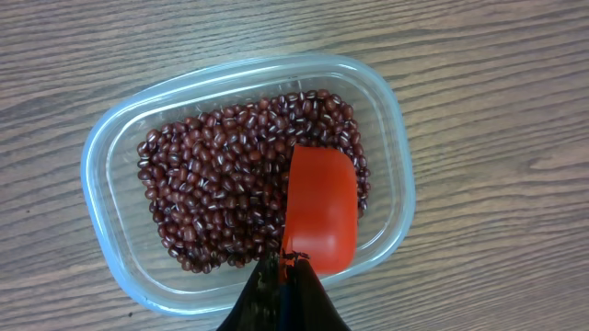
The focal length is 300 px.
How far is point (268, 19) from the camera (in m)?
0.209
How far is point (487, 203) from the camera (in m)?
0.242
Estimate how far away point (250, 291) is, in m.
0.069
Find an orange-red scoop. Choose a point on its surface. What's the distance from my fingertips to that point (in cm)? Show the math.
Where the fingertips would meet: at (291, 273), depth ≈ 9.5 cm
Orange-red scoop: at (322, 208), depth ≈ 12.4 cm
Ahead = object depth - fingertip depth = 12.4 - 9.5 = 2.9 cm
Right of the fingertips ≈ 1.3 cm
Down from the fingertips ≈ -1.6 cm
Total distance = √(ahead² + right² + down²) = √(2.9² + 1.3² + (-1.6)²) = 3.6 cm
